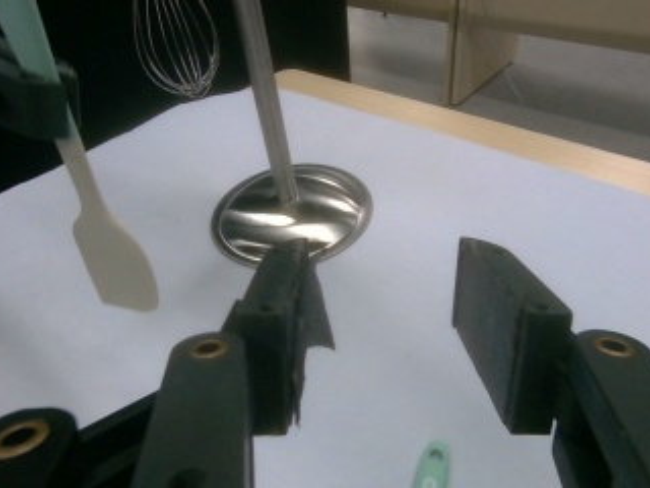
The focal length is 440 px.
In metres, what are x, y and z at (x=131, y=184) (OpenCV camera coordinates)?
(-0.202, -0.063, 0.468)

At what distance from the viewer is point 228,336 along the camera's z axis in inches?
2.83

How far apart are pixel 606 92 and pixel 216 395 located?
236.8 cm

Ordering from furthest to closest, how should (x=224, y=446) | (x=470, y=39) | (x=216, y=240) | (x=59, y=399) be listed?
(x=470, y=39) → (x=216, y=240) → (x=59, y=399) → (x=224, y=446)

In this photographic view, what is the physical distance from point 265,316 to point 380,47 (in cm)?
259.0

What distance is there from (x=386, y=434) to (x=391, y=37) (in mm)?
2612

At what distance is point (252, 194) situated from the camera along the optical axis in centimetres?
42.1

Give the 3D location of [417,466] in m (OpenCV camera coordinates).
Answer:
(0.051, 0.123, 0.240)

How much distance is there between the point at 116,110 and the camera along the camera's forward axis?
2.457 ft

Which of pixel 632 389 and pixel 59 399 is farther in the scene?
pixel 59 399

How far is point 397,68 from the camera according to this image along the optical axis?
7.190 feet

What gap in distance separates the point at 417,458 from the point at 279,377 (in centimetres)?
20.4

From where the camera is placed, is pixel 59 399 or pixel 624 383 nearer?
pixel 624 383

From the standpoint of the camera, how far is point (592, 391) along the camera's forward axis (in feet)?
0.198

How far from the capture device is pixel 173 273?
0.367m

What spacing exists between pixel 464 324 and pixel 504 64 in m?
2.380

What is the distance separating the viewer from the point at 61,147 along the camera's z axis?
0.612 feet

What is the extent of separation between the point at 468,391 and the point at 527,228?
165 millimetres

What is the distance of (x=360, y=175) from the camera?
1.455ft

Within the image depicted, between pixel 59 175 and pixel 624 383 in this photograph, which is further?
pixel 59 175

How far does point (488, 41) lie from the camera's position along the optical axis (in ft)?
6.178

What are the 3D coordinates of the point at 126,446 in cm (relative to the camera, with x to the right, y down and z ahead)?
(-2.8, 2.9, 6.4)

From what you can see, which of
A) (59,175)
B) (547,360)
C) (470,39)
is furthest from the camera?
(470,39)
